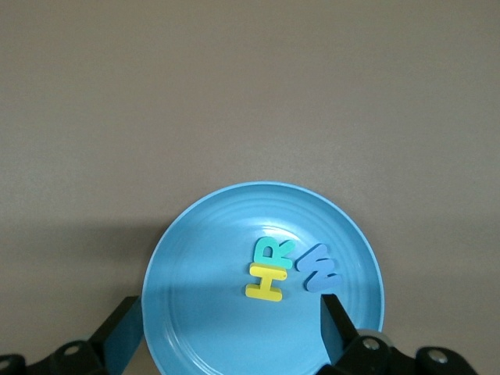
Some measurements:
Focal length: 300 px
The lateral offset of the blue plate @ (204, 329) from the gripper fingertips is 2.9 centimetres left.
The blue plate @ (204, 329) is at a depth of 25.6 centimetres.
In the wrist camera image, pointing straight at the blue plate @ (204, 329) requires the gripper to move down.
